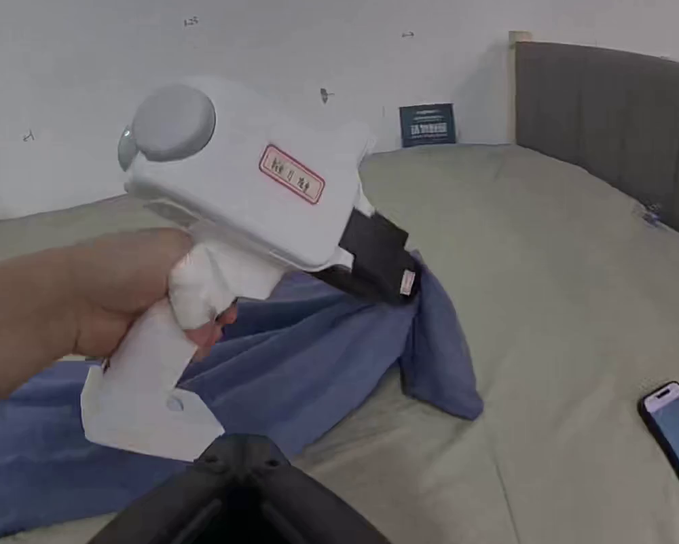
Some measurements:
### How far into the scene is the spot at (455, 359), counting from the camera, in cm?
Close to 32.6 cm.

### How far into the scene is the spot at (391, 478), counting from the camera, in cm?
Close to 29.3 cm.

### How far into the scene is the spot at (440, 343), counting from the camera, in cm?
Close to 32.4 cm.

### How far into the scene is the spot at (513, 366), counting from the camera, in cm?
Close to 38.3 cm.

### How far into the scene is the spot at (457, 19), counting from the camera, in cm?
Close to 98.2 cm.

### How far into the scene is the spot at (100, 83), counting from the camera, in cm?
Close to 90.6 cm.

